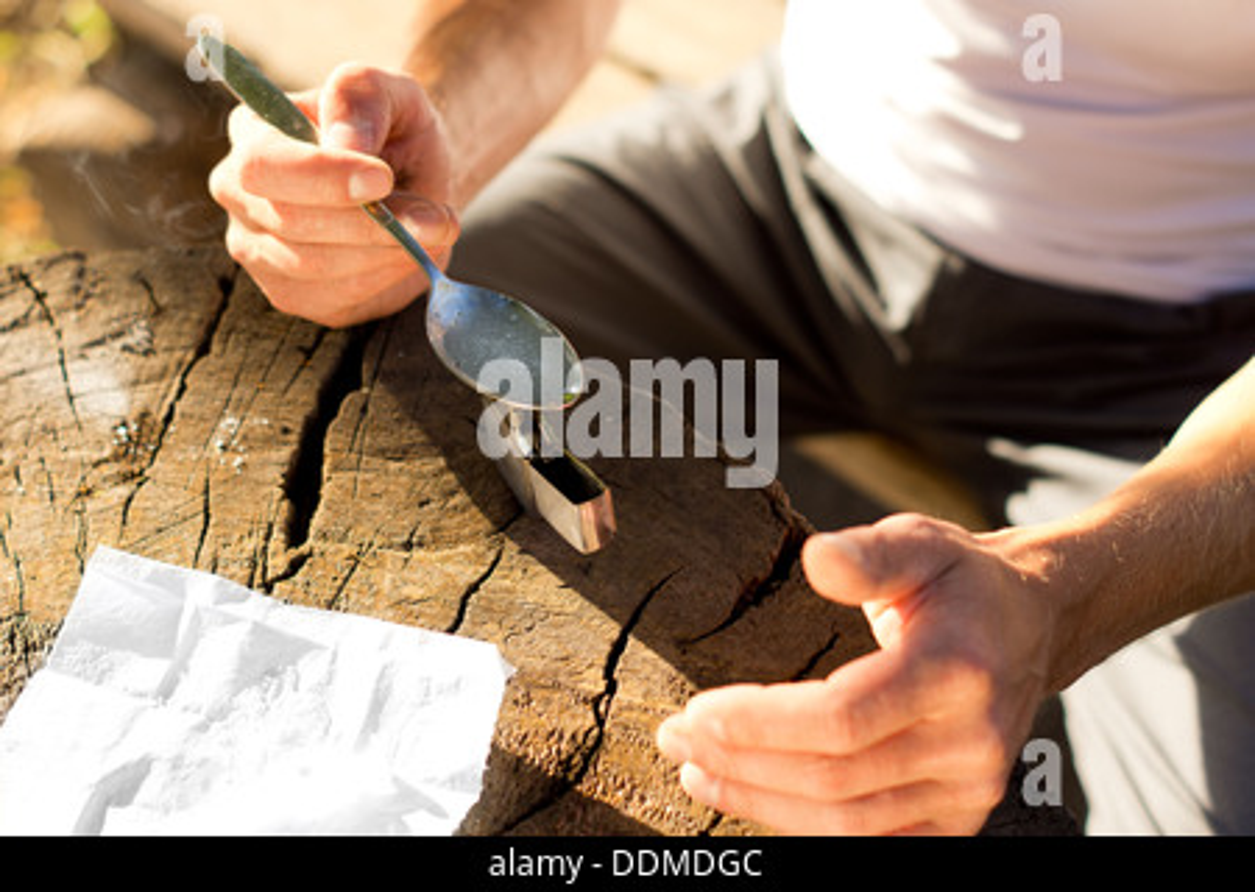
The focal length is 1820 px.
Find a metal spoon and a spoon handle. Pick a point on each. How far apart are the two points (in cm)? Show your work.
Metal spoon: pixel (450, 302), depth ≈ 62.8 cm
Spoon handle: pixel (294, 129), depth ≈ 62.3 cm
Gap in the image plane ≈ 7.9 cm
Depth gap = 62.8 - 62.3 = 0.5 cm
Distance = sqrt(gap in the image plane^2 + depth gap^2) = sqrt(7.9^2 + 0.5^2) = 7.9 cm
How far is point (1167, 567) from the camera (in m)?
0.579
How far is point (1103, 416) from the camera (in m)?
0.754
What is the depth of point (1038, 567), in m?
0.549
